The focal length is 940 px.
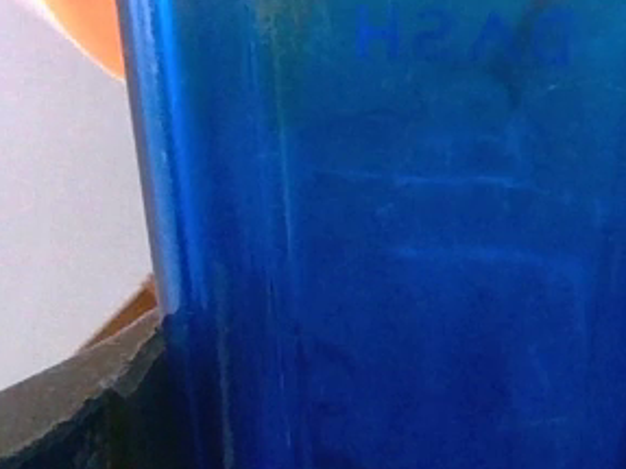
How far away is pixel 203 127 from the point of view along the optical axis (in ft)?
0.331

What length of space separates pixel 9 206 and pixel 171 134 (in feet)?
1.733

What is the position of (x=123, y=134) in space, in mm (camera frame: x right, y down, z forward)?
(-116, -64, 626)

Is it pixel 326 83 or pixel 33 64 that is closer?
pixel 326 83

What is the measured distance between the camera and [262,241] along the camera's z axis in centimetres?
10.5

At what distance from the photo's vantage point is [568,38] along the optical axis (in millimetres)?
91

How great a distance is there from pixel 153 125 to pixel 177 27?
0.012 m

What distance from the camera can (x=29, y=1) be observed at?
0.433 meters

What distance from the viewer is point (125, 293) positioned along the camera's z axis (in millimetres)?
645

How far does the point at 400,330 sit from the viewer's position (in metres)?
0.107

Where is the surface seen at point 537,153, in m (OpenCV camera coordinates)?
(0.024, -0.008, 0.097)

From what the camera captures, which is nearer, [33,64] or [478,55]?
[478,55]

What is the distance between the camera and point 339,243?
0.340 feet

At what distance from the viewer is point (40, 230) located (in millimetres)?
615

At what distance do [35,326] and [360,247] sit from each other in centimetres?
55.0

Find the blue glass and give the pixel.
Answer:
[452,92]

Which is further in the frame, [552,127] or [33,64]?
[33,64]

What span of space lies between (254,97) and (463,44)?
0.022 meters
